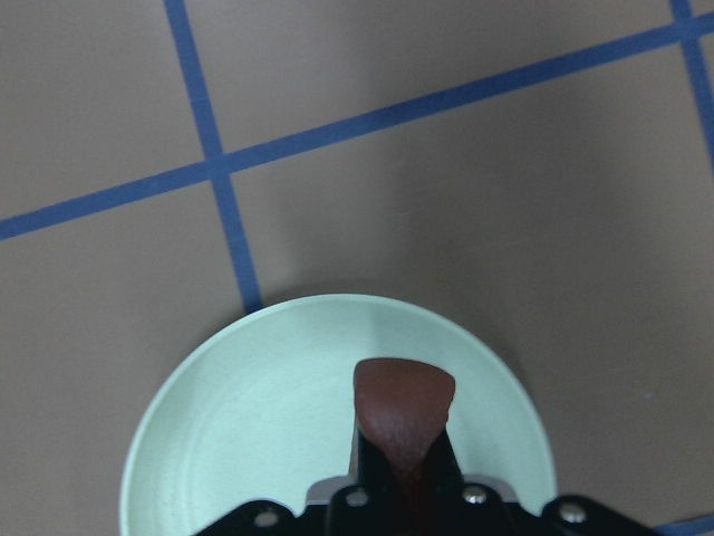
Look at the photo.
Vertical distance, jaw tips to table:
3.9 in
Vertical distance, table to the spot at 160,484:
0.6 in
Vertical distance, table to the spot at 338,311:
0.8 in
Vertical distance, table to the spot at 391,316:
0.8 in
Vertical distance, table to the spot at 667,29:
0.0 in
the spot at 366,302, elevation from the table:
1.0 in
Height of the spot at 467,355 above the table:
0.8 in
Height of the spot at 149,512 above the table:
0.8 in
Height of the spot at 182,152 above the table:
0.0 in
